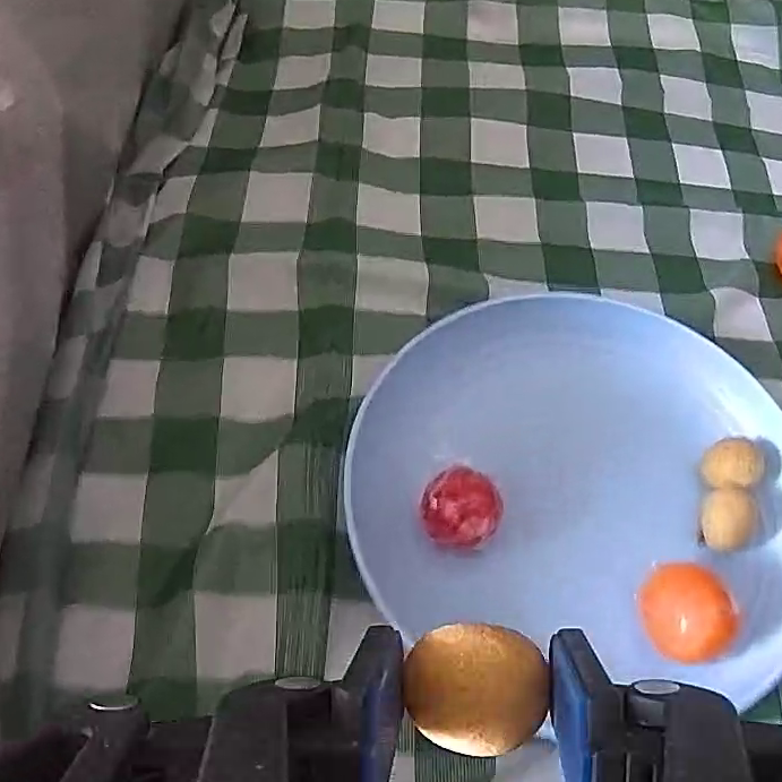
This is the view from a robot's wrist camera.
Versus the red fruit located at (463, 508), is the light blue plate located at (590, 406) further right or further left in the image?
right
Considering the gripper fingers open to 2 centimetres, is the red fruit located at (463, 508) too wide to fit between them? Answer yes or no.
yes
